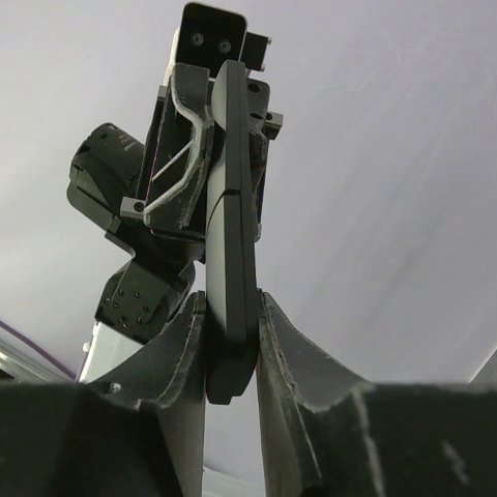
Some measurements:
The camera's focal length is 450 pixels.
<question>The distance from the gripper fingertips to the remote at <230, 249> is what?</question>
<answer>0.9in</answer>
